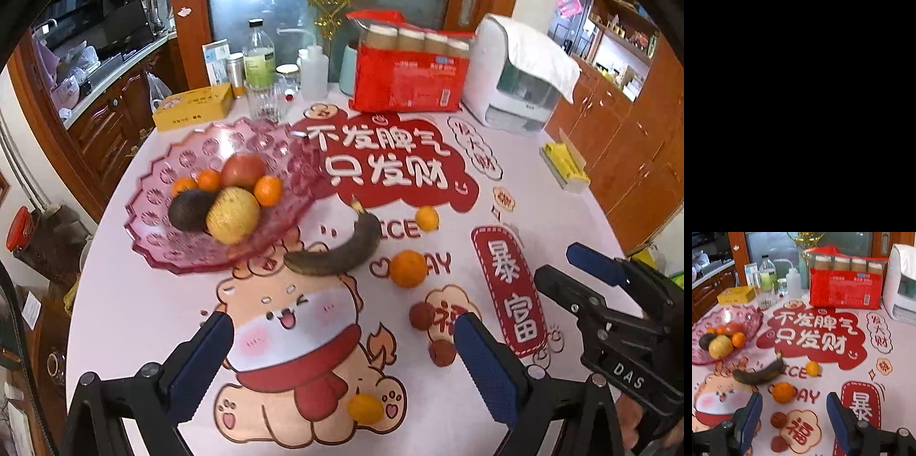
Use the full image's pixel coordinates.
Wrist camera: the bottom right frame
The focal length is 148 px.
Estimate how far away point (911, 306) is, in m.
0.383
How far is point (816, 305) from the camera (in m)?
0.544
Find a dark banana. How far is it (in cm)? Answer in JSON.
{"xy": [759, 375], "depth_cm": 32.2}
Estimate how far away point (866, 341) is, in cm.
40.6
